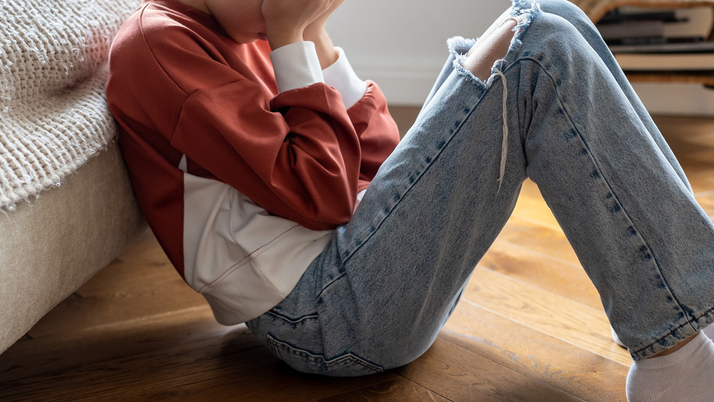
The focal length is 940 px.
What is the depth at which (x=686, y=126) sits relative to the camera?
258 centimetres

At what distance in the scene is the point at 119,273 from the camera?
4.94 ft

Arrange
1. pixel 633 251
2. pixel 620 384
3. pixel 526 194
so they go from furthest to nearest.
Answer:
pixel 526 194
pixel 620 384
pixel 633 251

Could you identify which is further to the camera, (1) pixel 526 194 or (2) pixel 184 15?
(1) pixel 526 194

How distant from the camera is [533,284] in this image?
4.68 ft

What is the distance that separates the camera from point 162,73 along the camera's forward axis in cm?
93

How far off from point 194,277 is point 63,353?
29cm

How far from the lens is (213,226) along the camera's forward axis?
992mm

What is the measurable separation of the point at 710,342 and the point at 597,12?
1.35 m

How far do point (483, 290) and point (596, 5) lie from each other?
40.8 inches

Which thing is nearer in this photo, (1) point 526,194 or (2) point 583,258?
(2) point 583,258

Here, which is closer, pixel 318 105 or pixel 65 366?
pixel 318 105

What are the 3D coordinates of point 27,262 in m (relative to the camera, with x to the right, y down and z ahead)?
(-0.30, 0.06, 0.87)

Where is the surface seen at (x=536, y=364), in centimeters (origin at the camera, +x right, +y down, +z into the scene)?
(22, 20, 114)

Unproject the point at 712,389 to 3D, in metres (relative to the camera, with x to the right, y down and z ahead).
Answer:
(0.35, 0.19, 0.94)

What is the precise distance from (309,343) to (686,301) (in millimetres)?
391

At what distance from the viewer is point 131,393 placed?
42.3 inches

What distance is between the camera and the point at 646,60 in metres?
2.24

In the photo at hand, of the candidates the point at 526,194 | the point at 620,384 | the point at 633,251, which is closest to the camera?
the point at 633,251

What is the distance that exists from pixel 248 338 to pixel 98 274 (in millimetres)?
386

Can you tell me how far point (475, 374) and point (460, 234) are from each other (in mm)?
237

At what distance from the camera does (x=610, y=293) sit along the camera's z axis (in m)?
0.93

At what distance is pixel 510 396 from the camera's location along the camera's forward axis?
1.05 m
